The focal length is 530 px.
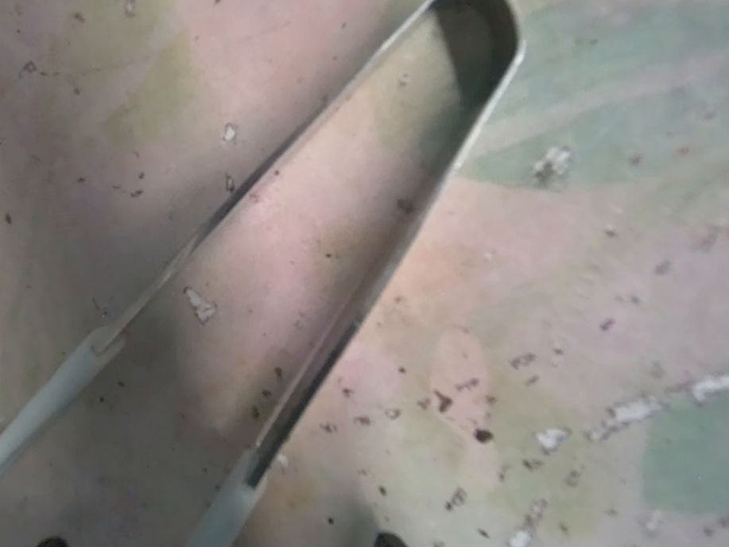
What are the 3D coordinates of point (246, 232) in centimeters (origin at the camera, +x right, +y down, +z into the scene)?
(-2.2, -0.7, 9.7)

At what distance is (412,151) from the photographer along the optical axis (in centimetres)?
9.3

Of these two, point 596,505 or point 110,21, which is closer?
point 110,21

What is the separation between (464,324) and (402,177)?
0.086ft

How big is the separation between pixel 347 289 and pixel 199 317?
29 mm

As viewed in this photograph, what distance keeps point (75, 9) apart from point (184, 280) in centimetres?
5.2

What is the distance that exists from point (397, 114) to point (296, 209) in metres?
0.023

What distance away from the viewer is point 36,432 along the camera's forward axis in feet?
0.358

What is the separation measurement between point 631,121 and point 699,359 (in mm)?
37

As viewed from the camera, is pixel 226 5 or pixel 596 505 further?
pixel 596 505

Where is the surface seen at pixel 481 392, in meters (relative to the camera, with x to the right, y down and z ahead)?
(0.019, 0.019, 0.104)

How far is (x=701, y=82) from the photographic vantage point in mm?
91

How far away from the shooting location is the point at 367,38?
0.289 feet

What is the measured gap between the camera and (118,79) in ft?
0.293

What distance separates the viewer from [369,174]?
0.307ft

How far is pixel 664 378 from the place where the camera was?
102 mm

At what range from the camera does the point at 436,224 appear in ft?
0.315

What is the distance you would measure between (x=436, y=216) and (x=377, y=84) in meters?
0.023

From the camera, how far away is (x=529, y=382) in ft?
0.338

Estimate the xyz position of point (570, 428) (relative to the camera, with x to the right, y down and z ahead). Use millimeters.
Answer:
(33, 24, 105)
